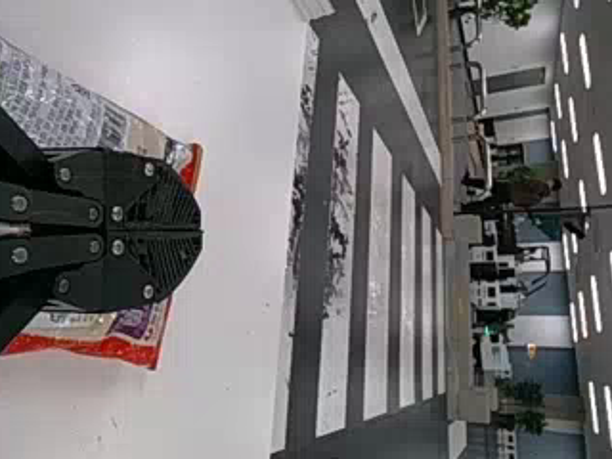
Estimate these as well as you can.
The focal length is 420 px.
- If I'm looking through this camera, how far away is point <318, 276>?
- 2317 mm from the camera.
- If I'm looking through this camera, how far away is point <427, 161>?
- 5553 mm from the camera.
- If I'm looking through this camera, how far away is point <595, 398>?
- 9420 mm from the camera.
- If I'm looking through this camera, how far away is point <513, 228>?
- 9130 mm from the camera.
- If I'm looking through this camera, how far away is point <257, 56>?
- 491 mm from the camera.
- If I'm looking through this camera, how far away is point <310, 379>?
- 2161 mm from the camera.
